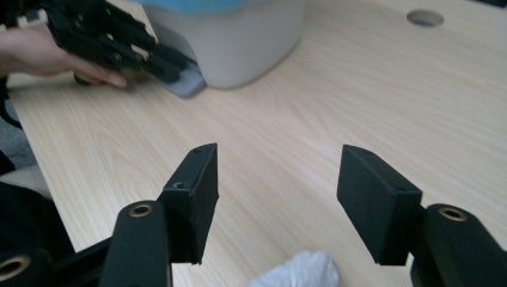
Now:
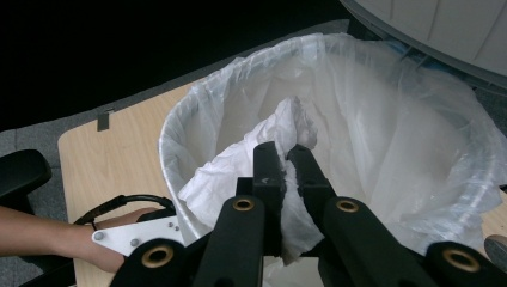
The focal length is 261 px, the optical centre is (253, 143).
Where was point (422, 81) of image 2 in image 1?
out of view
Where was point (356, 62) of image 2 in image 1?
out of view
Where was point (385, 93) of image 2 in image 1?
out of view
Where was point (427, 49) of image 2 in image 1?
out of view
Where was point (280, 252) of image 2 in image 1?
on the gripper
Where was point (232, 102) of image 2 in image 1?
out of view
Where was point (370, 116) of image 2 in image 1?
out of view
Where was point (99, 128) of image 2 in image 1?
[29, 21]
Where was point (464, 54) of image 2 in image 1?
out of view
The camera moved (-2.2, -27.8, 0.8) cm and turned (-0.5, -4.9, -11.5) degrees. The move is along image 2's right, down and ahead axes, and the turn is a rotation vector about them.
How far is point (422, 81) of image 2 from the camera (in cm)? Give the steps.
Match in image 1: out of view, so can't triangulate
Depth ~ 19.9 cm
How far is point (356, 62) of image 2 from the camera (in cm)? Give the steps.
Match in image 1: out of view, so can't triangulate
Depth ~ 23.0 cm
